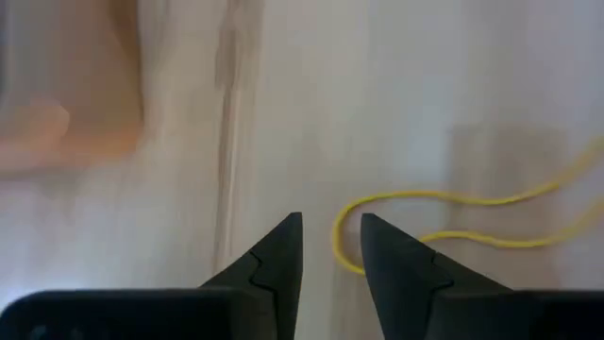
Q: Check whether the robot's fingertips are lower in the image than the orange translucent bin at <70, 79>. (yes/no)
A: Yes.
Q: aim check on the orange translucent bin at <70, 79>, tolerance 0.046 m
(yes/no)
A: no
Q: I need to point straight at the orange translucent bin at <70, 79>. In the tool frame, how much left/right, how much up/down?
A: Left: 9.9 cm, then up: 4.9 cm.
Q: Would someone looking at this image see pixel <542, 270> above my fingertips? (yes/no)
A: No.
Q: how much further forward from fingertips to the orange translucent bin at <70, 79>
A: About 2.2 cm.
